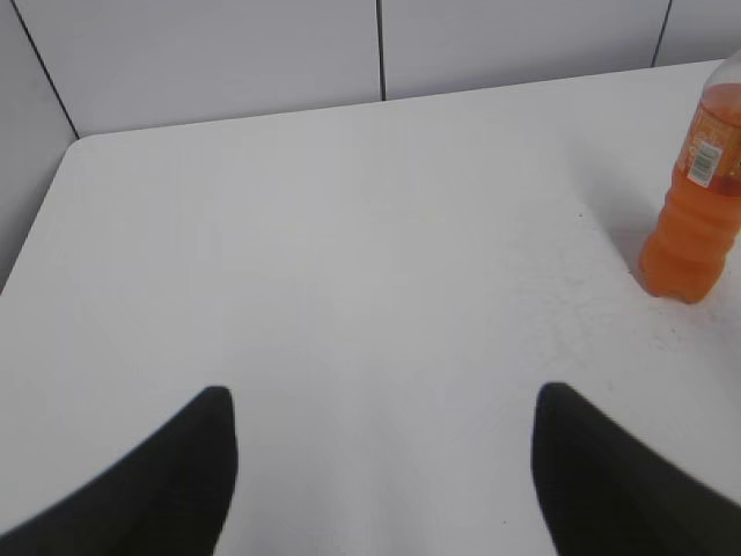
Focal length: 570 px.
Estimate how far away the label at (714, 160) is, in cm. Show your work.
True span: about 4.0 cm
Edge pixels: (705, 187), (728, 124)
Apparent span = sqrt((728 - 705)^2 + (187 - 124)^2) = 67 px
Distance from the camera = focal length * true span / apparent span = 570 * 4.0 / 67 = 34.0 cm
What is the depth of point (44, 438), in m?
0.364
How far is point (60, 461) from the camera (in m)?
0.351
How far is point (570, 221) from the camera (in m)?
0.474
